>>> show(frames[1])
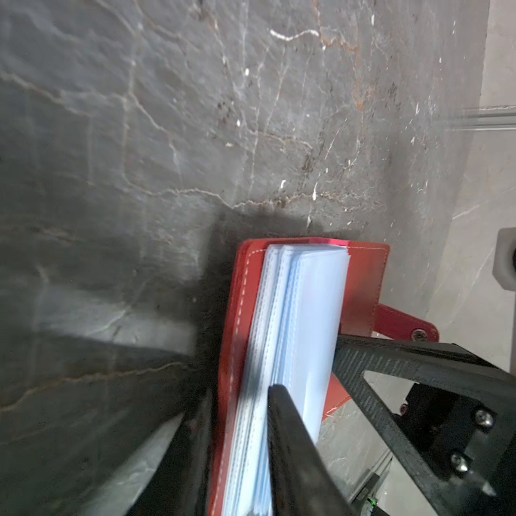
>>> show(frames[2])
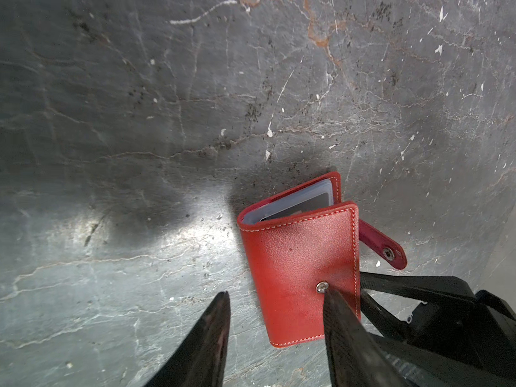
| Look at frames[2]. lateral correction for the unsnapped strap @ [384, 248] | right |
